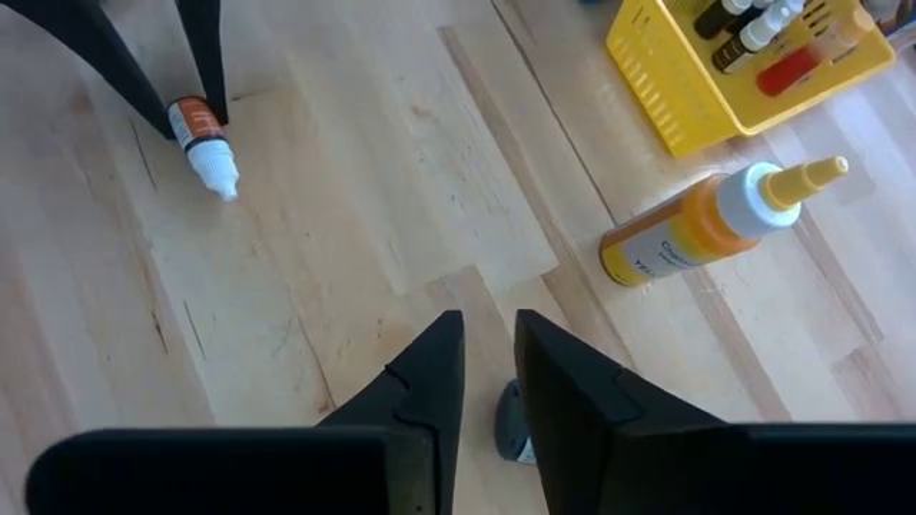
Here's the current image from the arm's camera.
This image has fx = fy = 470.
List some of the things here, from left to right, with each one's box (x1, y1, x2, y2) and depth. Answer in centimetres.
- black round object: [494, 379, 532, 462], 19.7 cm
- orange glue bottle: [600, 156, 849, 286], 18.3 cm
- yellow plastic basket: [607, 0, 895, 156], 25.2 cm

